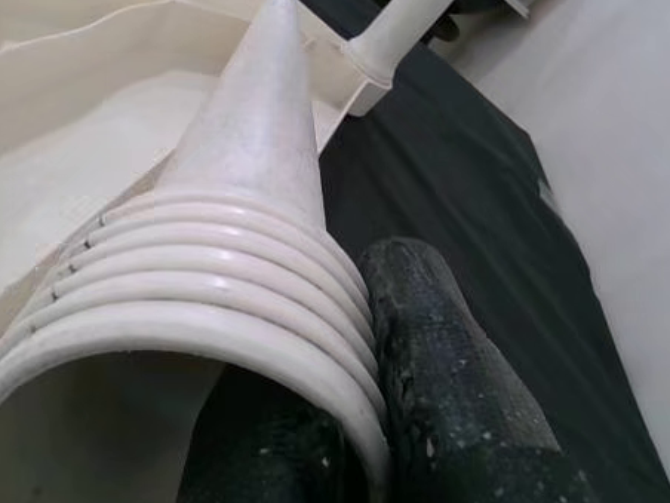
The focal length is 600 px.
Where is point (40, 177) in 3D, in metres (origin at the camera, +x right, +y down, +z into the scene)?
(-0.119, -0.030, 0.234)

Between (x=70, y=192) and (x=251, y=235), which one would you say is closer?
(x=251, y=235)

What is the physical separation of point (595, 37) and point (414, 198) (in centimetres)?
50.4

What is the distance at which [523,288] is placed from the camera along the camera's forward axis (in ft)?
1.738

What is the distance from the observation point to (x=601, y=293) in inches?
23.19

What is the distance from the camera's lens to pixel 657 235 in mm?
576

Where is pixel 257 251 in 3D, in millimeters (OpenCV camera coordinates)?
(-9, 0, 66)

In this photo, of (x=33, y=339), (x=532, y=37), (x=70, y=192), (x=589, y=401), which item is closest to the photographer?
(x=33, y=339)

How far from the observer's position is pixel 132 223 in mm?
68

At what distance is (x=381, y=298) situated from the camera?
0.245ft

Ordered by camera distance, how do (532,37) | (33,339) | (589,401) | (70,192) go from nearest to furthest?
(33,339)
(70,192)
(589,401)
(532,37)

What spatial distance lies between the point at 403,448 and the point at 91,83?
0.277 metres

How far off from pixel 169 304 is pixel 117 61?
0.293 metres

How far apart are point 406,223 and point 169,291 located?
41.0 cm

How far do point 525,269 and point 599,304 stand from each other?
8.8 centimetres

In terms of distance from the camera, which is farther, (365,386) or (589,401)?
(589,401)

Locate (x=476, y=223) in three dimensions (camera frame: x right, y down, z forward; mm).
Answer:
(127, -26, 552)

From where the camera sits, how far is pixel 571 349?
50.2 centimetres

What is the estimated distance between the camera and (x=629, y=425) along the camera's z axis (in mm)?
476

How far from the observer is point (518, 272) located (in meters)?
0.547

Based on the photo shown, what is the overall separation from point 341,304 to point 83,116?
241 millimetres

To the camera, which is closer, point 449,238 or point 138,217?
point 138,217

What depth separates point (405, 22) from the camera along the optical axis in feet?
1.506
